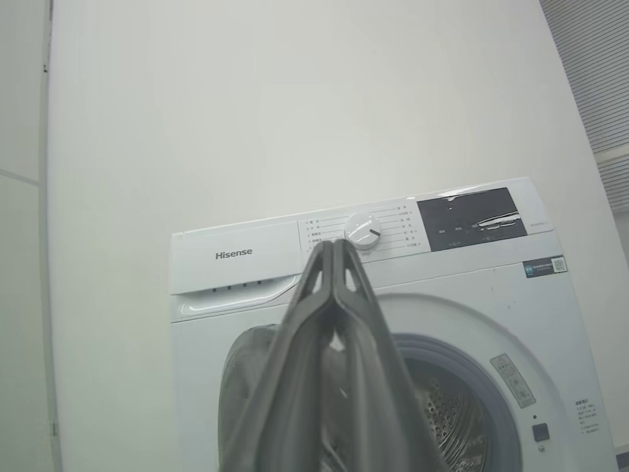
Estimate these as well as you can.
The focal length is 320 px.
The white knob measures six centimetres across.
